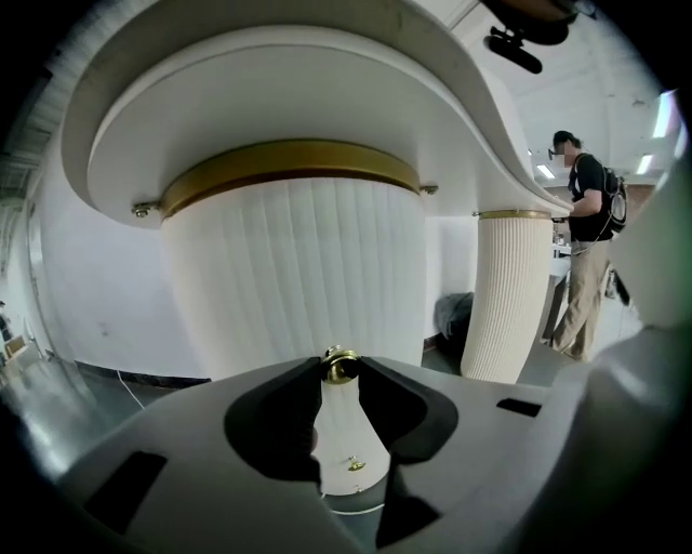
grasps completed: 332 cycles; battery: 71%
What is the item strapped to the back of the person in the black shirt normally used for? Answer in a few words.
Carrying belongings
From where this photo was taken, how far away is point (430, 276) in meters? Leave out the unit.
0.773
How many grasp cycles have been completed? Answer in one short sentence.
332 grasp cycles have been completed.
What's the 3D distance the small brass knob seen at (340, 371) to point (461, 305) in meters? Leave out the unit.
0.881
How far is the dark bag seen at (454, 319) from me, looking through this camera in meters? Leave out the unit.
0.736
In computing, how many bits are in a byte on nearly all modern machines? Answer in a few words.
Eight bits
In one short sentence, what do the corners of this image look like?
The corners fade to black, as with a very wide fisheye lens.
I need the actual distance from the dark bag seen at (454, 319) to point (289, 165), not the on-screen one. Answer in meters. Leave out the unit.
0.928
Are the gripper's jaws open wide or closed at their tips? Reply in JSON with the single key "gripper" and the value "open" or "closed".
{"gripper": "closed"}
